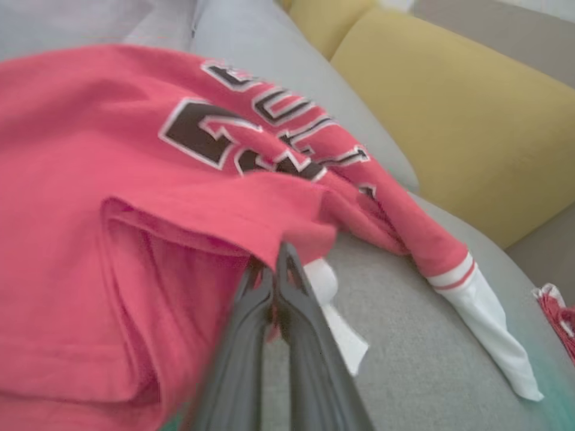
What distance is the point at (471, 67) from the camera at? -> 0.784m
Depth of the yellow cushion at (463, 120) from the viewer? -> 0.739m
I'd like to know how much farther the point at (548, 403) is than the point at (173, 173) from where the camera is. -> 0.081m
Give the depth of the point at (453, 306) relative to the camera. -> 0.250m
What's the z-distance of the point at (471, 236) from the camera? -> 0.515m
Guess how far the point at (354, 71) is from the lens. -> 1.248m
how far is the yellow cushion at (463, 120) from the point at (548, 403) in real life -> 0.668m
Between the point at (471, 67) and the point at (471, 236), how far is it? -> 0.526m
